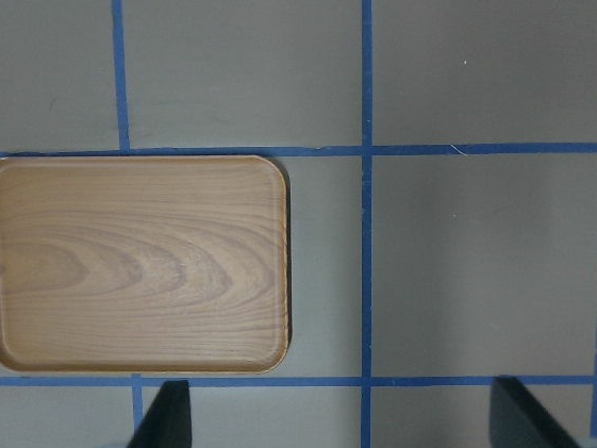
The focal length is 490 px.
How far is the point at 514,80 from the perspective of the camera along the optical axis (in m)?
0.48

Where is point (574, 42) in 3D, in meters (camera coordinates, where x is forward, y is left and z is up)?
(0.479, -0.270, 0.179)

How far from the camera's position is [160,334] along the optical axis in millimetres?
522

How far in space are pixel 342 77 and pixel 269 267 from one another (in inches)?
8.09

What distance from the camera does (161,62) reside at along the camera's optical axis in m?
0.49

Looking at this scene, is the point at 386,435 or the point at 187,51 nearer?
the point at 187,51

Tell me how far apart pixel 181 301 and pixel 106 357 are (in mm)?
101

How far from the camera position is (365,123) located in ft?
1.62

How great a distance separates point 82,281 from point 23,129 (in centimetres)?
16.6

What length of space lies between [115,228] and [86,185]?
52 mm

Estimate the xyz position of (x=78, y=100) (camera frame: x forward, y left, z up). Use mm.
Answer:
(494, 221, 124)

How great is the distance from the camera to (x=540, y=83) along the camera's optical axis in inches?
19.09

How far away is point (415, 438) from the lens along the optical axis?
53.3 centimetres

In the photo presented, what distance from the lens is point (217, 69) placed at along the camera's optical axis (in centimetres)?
48.8

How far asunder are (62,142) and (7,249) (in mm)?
126

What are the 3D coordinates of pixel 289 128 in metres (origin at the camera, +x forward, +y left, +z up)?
(0.494, 0.009, 0.096)

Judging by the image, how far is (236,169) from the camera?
0.50 metres

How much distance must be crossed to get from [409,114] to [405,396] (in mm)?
295

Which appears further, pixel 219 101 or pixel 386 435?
pixel 386 435

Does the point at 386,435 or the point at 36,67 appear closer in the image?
the point at 36,67

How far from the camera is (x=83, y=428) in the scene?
21.15 inches
